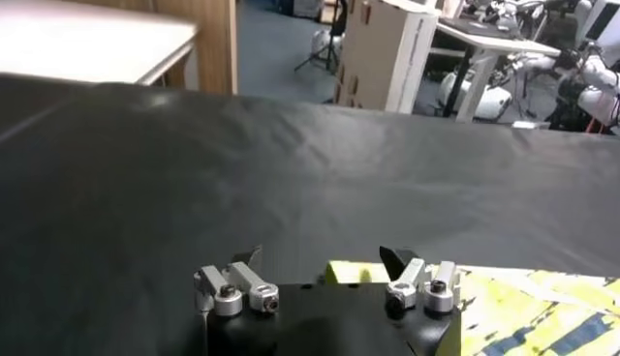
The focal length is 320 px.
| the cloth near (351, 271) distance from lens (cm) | 24.0 |
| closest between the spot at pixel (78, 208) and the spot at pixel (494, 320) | spot at pixel (494, 320) |
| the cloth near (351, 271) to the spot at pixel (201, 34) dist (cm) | 97.9 |
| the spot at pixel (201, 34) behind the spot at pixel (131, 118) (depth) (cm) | 57.4 |
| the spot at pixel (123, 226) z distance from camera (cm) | 26.5 |
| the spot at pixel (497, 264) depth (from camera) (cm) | 28.1 |
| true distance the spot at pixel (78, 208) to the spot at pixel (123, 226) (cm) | 4.8 |
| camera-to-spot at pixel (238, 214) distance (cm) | 29.3 |
